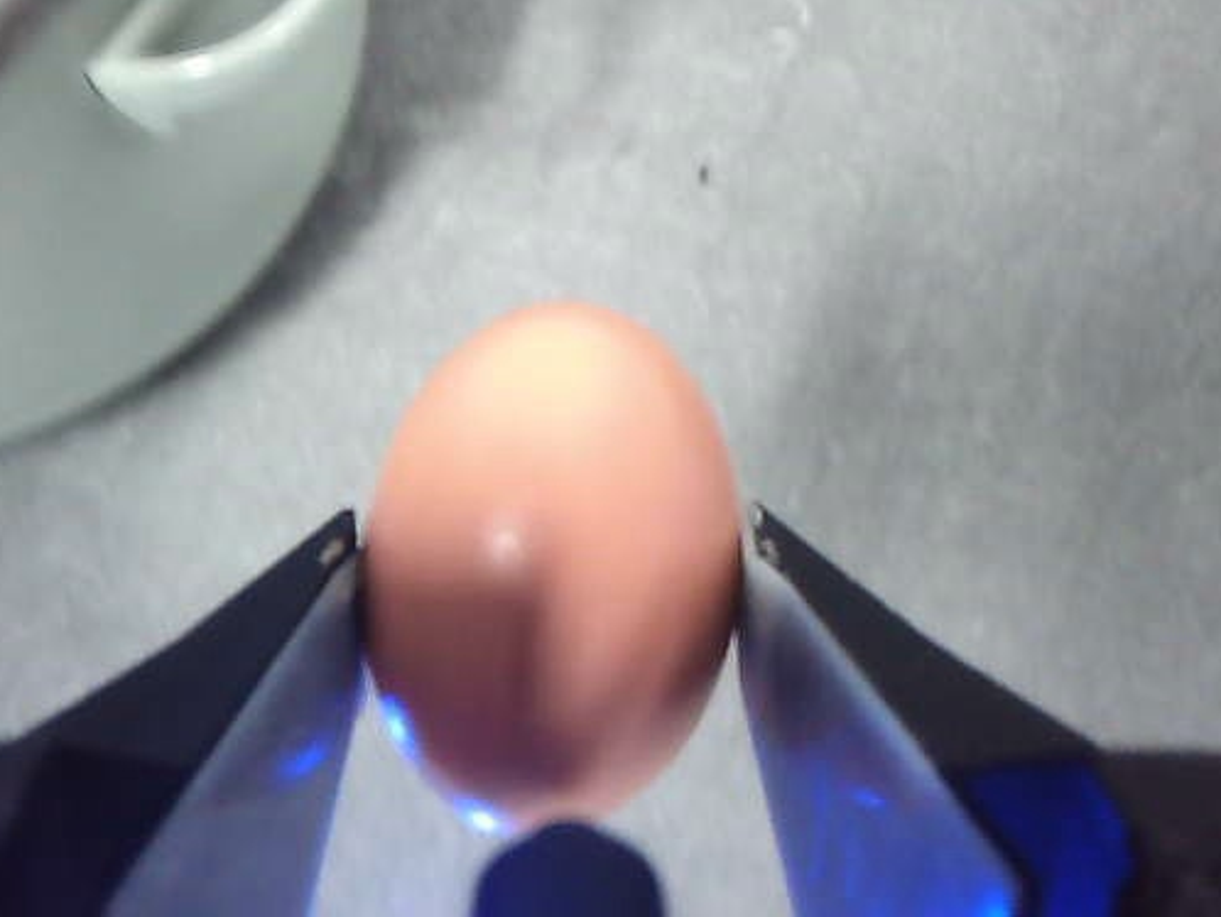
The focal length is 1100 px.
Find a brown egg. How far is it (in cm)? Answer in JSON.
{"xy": [550, 560], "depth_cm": 10.5}
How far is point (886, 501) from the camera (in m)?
0.28
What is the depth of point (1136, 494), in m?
0.28
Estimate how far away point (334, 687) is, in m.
0.11
